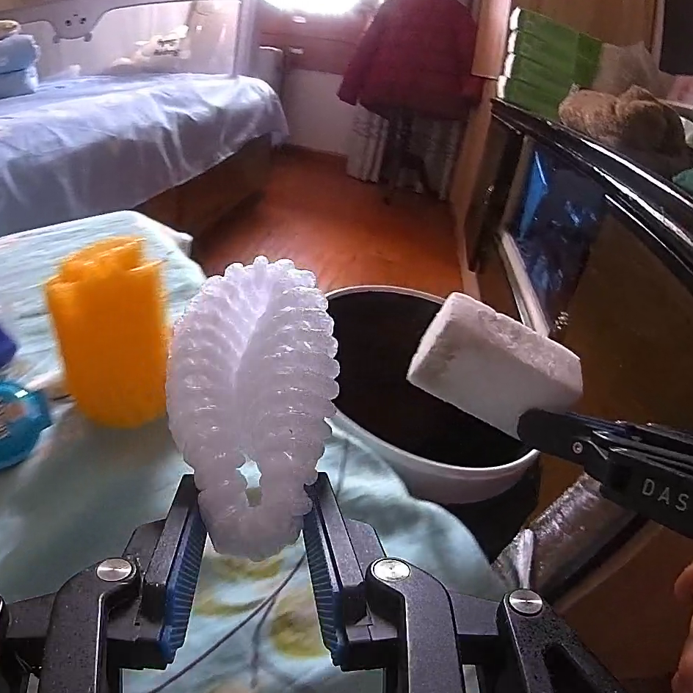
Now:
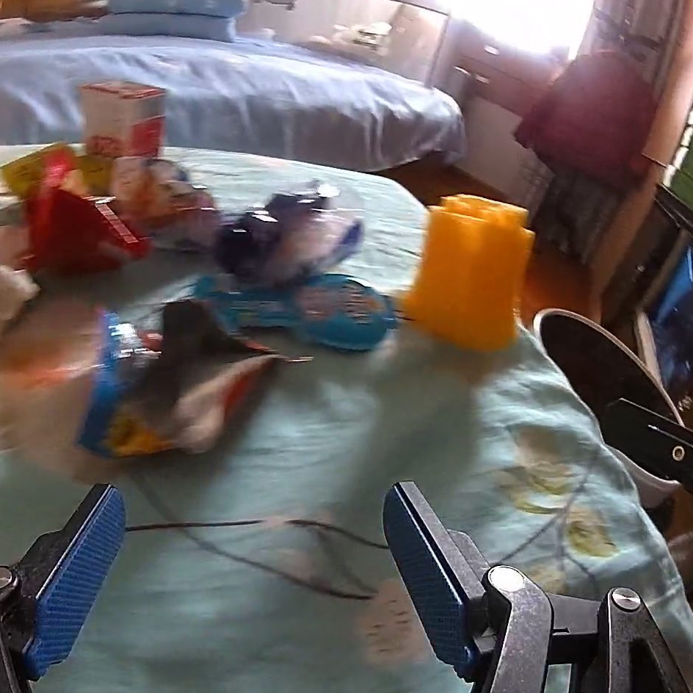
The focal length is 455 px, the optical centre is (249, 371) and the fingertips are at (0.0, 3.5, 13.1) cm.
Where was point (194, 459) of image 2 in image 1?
out of view
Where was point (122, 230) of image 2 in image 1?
out of view
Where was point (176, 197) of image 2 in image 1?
out of view
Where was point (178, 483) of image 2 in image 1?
out of view
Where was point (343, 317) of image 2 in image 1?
out of view
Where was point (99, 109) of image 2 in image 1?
out of view
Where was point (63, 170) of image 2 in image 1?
out of view
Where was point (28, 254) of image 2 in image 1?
out of view
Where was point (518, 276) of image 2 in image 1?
[152, 320]
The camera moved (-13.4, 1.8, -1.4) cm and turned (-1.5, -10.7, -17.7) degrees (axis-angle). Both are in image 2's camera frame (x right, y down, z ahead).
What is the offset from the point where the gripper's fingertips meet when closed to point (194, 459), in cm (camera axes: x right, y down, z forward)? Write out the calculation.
Same point in image 1: out of view, so can't triangulate
Depth by eye ≈ 15.8 cm
Right of the camera = (x − centre x) × depth ÷ focal length = (194 − 249) × 15.8 ÷ 455 = -1.9 cm
Down from the camera = (y − centre y) × depth ÷ focal length = (459 − 371) × 15.8 ÷ 455 = 3.1 cm
From the fingertips = (right, down, depth) − fingertips = (-1.9, 3.1, 15.8) − (0.0, 3.5, 13.1) = (-1.9, -0.4, 2.7) cm
Between the fingers? no
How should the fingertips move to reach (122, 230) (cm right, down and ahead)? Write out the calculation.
Same point in image 1: out of view, so can't triangulate
Depth by eye ≈ 19.7 cm
Right of the camera ≈ -5.8 cm
Down from the camera ≈ -6.5 cm
From the fingertips = (right, down, depth) − fingertips = (-5.8, -6.5, 19.7) − (0.0, 3.5, 13.1) = (-5.8, -10.0, 6.6) cm
Between the fingers? no
